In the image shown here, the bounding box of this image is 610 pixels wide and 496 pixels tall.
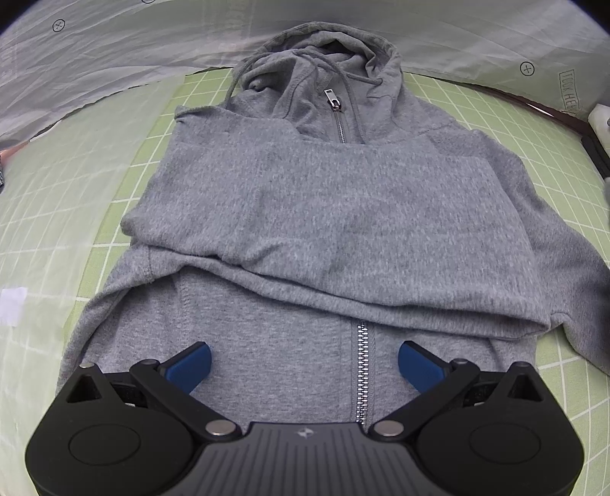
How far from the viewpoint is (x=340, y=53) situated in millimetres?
297

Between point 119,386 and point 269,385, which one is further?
point 269,385

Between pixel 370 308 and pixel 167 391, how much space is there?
4.28 inches

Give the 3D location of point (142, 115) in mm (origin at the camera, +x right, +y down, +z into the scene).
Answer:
(-208, -209, 278)

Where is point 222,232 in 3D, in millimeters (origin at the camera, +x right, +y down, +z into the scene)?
(-48, -27, 162)

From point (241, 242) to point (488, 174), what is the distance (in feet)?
0.57

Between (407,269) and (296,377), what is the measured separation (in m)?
0.08

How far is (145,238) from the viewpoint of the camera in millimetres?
157

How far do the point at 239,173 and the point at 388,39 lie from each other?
13.70 inches

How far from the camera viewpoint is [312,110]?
0.710ft

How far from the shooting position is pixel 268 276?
16.0 centimetres

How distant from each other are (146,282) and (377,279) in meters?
0.13

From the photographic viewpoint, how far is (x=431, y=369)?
10.0cm

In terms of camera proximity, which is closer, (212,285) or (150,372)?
(150,372)

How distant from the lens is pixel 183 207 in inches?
6.74

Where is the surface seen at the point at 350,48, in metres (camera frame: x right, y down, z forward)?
(0.062, -0.309, 0.287)

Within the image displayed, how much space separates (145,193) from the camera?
6.66 inches

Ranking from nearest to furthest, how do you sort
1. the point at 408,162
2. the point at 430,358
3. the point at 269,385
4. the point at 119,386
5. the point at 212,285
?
the point at 119,386, the point at 430,358, the point at 269,385, the point at 212,285, the point at 408,162

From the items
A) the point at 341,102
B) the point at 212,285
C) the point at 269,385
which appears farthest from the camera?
the point at 341,102

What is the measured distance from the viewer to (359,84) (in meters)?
0.25

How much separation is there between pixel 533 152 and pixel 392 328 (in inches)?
13.40

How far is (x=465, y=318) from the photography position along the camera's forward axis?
0.14 meters

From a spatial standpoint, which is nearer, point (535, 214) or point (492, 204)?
point (492, 204)
